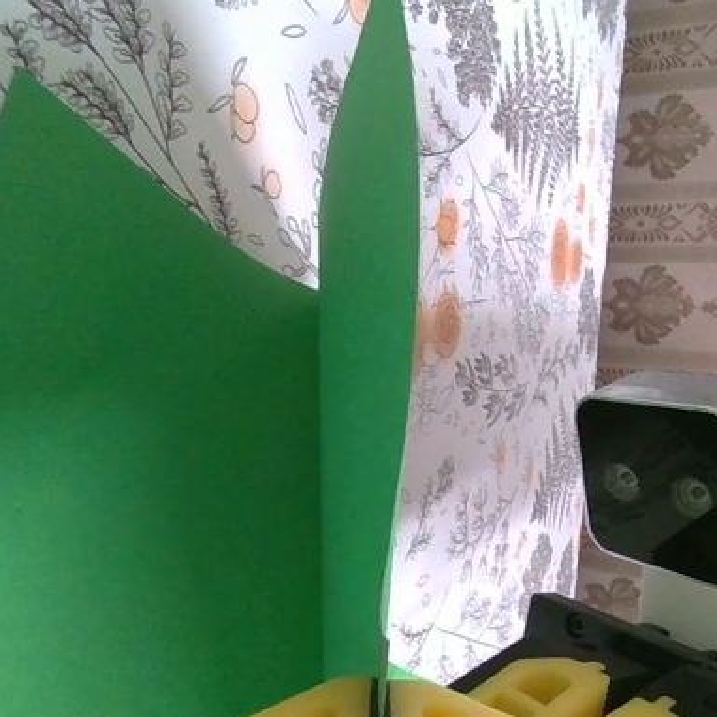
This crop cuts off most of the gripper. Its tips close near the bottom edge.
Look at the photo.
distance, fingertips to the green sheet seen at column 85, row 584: 0.075 m
